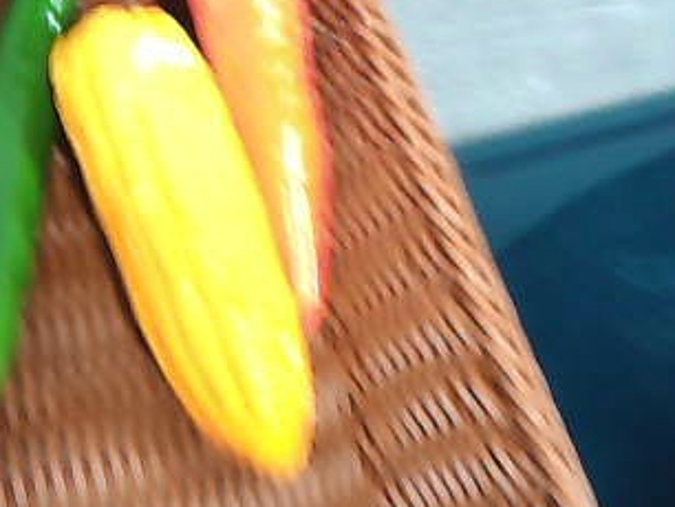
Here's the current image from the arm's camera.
Distance of the corn near (181, 232) from camera < 0.21 m? Answer yes or no. Answer: no
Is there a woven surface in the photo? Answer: Yes, there is a brown woven surface.
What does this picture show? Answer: It shows a yellow, corn-like item between a shiny green item and a reddish-orange tapered one, all on a brown woven wicker surface.
Please determine how far apart the corn near (181, 232) and the spot at (124, 76) are. (Unit: metres) Answer: 0.048 m
